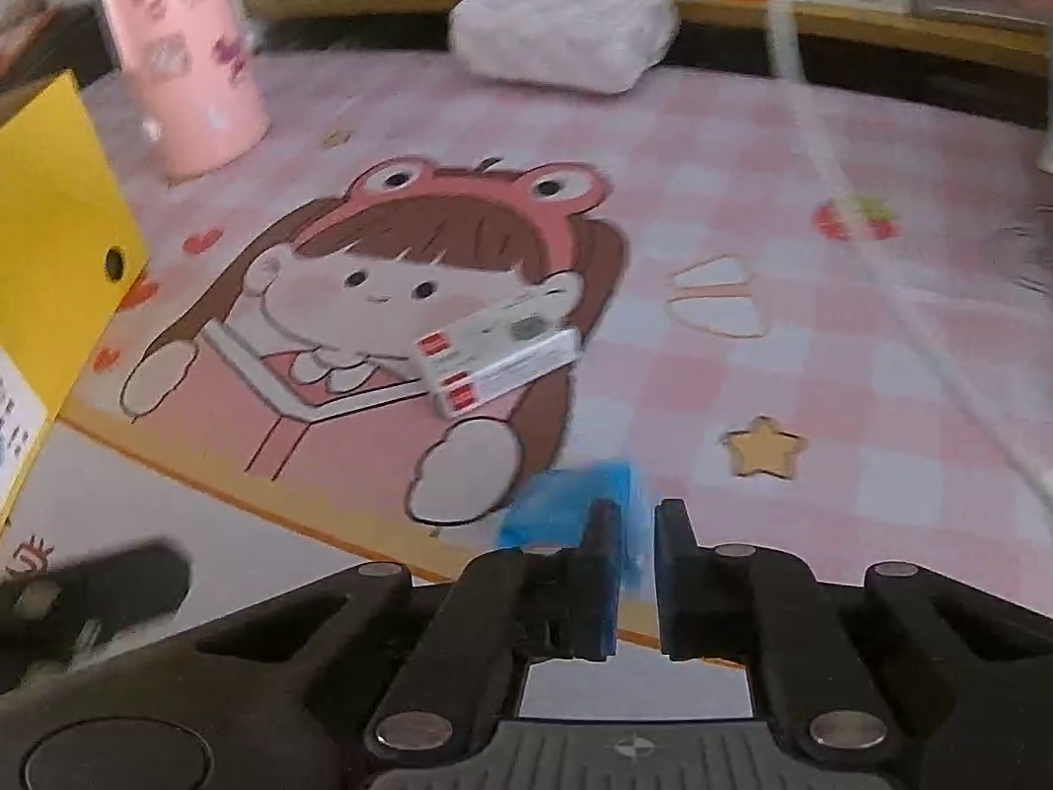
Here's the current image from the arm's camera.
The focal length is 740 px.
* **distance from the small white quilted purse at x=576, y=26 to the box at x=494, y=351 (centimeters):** 22.5
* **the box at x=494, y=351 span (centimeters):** 5.0
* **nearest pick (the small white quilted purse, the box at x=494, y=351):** box
